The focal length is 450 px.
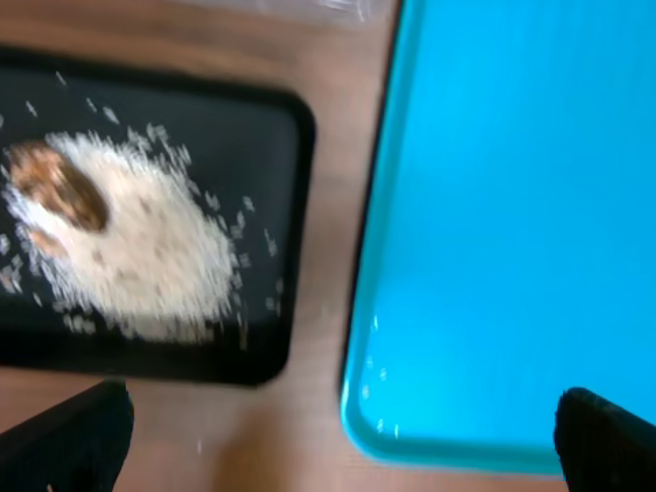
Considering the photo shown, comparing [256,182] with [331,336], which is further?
[331,336]

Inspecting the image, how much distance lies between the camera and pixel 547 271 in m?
0.316

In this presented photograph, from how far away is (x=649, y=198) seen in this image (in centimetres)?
30.7

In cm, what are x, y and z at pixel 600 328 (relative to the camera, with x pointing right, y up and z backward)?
(20.8, -6.3, -32.8)

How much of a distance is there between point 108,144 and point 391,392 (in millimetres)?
258

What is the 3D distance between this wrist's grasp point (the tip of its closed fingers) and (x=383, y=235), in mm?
215

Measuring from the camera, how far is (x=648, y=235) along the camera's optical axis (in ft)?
1.026

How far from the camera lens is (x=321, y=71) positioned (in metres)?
0.279

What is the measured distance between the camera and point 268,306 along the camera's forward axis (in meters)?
0.310

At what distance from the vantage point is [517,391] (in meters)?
0.337

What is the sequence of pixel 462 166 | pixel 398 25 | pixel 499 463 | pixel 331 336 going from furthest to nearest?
pixel 499 463
pixel 331 336
pixel 462 166
pixel 398 25

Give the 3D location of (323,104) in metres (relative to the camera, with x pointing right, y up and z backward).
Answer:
(-0.003, 0.090, -0.283)

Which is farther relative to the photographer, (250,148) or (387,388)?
(387,388)

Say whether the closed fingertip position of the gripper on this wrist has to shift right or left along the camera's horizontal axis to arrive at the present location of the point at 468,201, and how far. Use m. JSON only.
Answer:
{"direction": "right", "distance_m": 0.093}

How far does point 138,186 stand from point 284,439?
0.211 metres

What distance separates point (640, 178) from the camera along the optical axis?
0.303 m

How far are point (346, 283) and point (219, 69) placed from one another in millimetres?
161

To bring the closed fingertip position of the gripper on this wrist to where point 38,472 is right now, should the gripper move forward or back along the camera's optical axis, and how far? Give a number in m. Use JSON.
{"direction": "back", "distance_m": 0.026}

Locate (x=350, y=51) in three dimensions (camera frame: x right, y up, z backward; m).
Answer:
(0.014, 0.122, -0.276)

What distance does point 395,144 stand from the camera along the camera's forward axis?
0.288 metres

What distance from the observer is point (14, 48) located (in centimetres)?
26.7

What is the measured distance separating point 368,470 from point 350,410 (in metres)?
0.062

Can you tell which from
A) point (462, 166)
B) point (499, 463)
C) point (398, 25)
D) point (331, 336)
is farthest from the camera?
point (499, 463)

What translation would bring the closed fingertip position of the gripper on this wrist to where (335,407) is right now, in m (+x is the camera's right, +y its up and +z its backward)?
(0.003, -0.088, -0.238)

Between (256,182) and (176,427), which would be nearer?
(256,182)

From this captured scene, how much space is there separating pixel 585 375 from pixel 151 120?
0.363 metres

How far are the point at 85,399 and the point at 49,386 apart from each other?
0.289 metres
